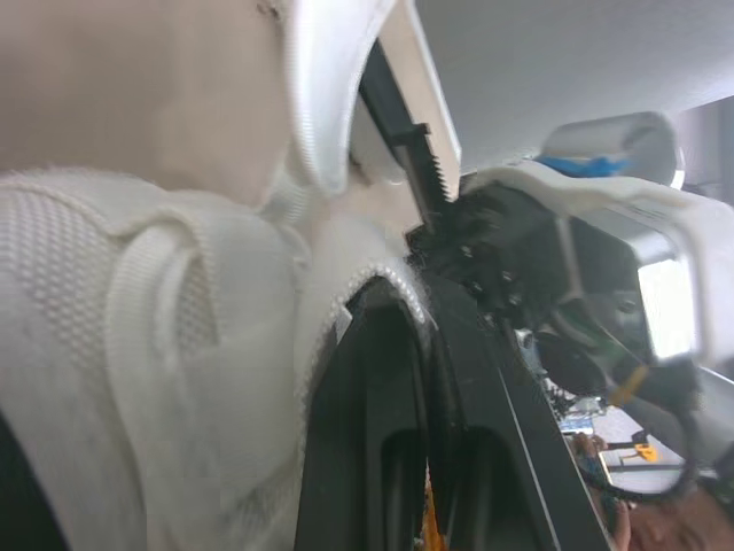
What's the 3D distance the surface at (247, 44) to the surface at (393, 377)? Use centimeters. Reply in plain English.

They're about 18.7 centimeters apart.

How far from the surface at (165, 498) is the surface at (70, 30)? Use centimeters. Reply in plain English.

Around 12.3 centimeters.

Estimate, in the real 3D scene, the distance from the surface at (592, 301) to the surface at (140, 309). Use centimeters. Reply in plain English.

Close to 12.9 centimeters.

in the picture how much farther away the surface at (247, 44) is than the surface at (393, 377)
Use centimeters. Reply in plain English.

By about 13.6 centimeters.

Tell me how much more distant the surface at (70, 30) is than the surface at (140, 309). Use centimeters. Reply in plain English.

5.6 centimeters.

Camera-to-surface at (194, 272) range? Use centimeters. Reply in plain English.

Its depth is about 6.9 centimeters.

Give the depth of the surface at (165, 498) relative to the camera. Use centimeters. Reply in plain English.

It's about 6.5 centimeters away.

